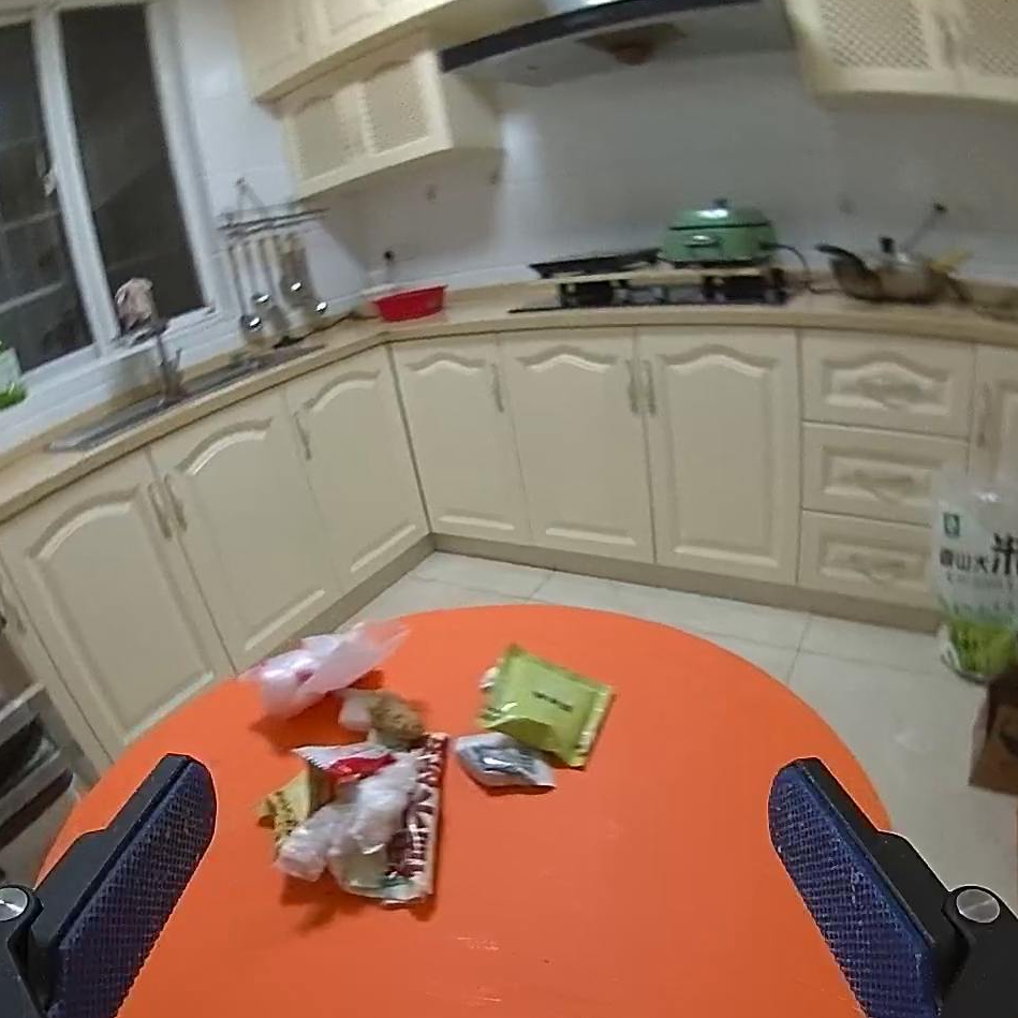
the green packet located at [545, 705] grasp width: 8 centimetres
